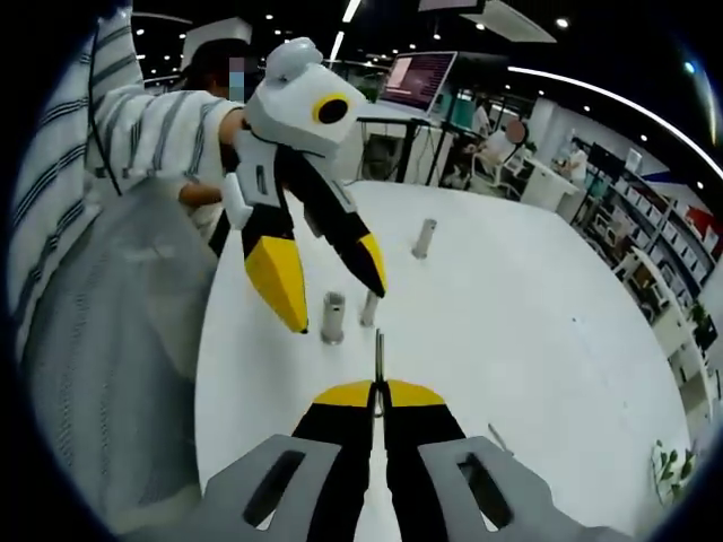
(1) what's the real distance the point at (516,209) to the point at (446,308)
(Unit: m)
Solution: approx 0.593 metres
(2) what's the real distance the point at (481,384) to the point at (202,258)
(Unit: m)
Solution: approx 0.387 metres
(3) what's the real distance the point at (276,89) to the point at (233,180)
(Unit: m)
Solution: approx 0.070 metres
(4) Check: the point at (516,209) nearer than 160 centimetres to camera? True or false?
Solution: true
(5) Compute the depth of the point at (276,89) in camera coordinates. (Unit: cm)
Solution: Maybe 11.0 centimetres.
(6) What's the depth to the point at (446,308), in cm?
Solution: Somewhere near 30.5 centimetres.
